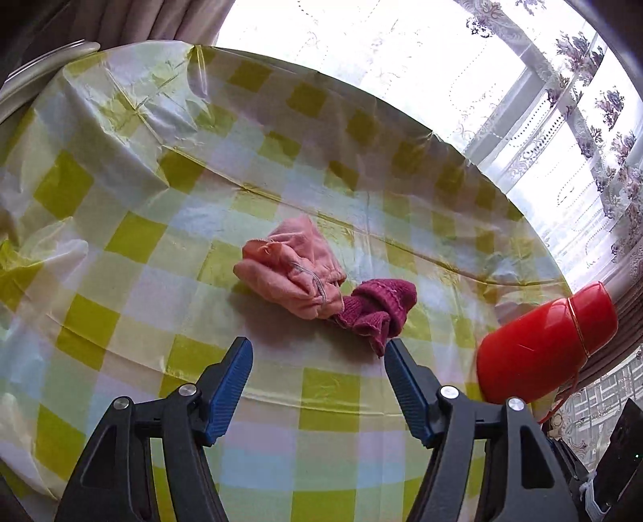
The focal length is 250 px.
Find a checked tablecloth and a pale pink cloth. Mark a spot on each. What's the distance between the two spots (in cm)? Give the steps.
Checked tablecloth: at (120, 240), depth ≈ 19.4 cm
Pale pink cloth: at (289, 273), depth ≈ 19.5 cm
Gap across the image ≈ 18.4 cm
Depth gap = 19.5 - 19.4 = 0.1 cm
Total distance = √(gap across the image² + depth gap²) = √(18.4² + 0.1²) = 18.4 cm
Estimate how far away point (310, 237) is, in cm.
23.5
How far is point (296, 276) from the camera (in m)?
0.19
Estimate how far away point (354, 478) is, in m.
0.16
